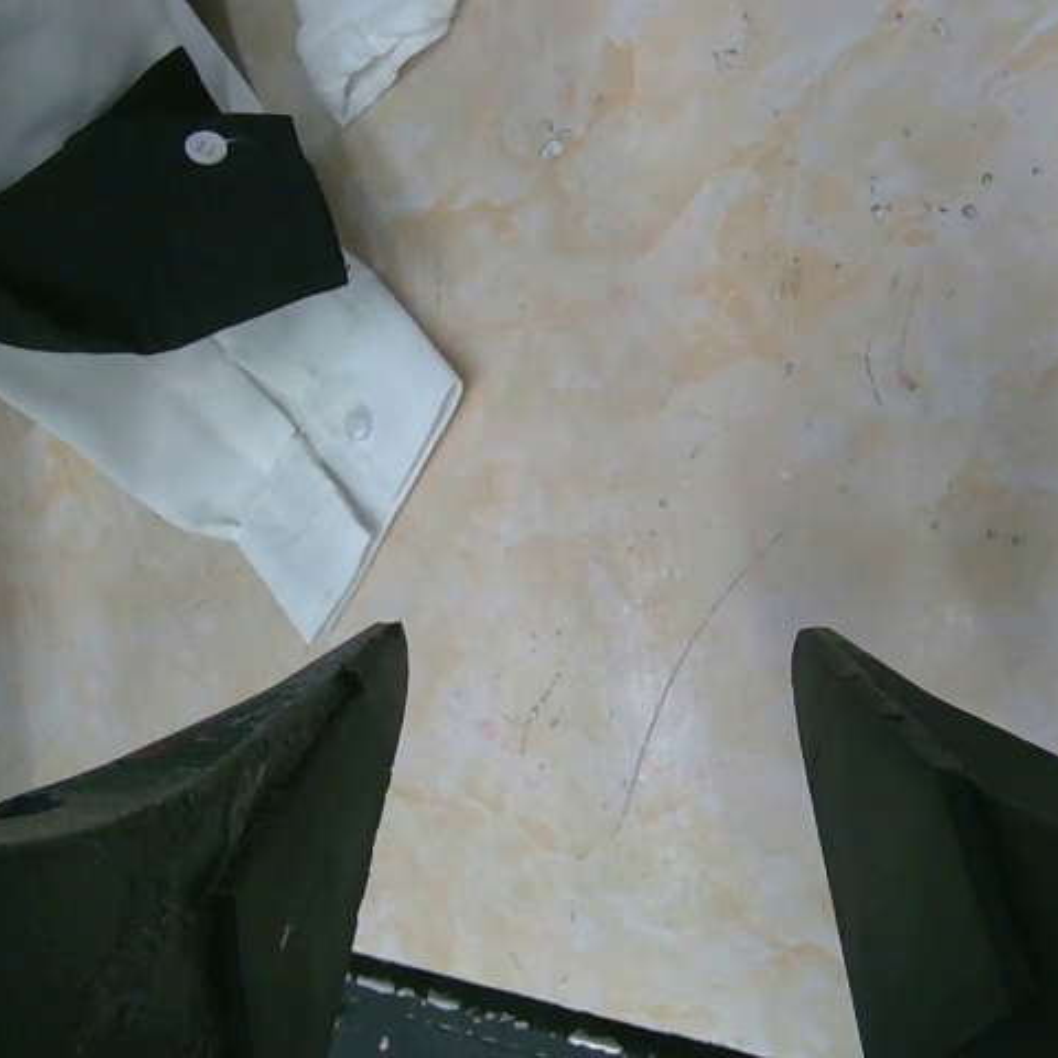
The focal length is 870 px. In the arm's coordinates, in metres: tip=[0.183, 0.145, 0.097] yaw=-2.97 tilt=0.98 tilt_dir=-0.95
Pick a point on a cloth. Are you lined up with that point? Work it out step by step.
Cloth: pixel (278, 435)
Spot straight below the gripper: (792, 606)
Error right in the picture ≈ -0.196 m
Error up in the picture ≈ 0.052 m
Picture right, in the arm's axes = (cos(yaw), sin(yaw)) = (cos(-2.97), sin(-2.97)) = (-0.985, -0.171)
Picture up, in the arm's axes = (-sin(yaw), cos(yaw)) = (0.171, -0.985)
Move = error right * picture right + error up * picture up = -0.196 * (-0.985, -0.171) + 0.052 * (0.171, -0.985) = (0.202, -0.018) m
Goal = tip + move = (0.183, 0.145) + (0.202, -0.018) = (0.385, 0.127) m
Length of the move = sqrt(0.202^2 + (-0.018)^2) = 0.203 m
Lined up (within 0.02 m)? 0.203 >= 0.02, so no
